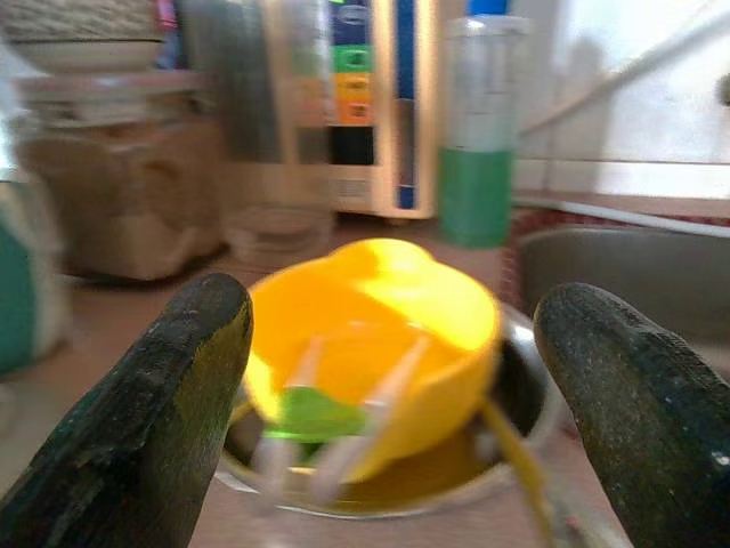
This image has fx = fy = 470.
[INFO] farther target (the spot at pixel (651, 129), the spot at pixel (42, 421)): spot at pixel (651, 129)
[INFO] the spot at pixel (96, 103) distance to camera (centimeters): 28.2
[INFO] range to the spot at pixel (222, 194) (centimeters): 35.9
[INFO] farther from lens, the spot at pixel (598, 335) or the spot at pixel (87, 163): spot at pixel (87, 163)
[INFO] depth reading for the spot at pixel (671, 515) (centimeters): 6.2
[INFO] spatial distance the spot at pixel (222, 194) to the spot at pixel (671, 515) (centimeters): 34.7
